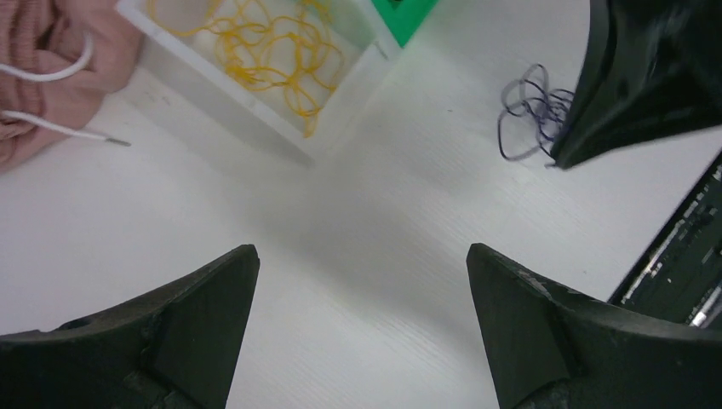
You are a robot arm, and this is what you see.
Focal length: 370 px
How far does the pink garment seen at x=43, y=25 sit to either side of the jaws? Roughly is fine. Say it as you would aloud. left by twenty-eight centimetres
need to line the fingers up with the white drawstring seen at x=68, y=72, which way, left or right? left
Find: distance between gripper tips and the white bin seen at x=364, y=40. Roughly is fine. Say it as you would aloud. twenty-three centimetres
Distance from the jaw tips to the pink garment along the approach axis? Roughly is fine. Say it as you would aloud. twenty-four centimetres
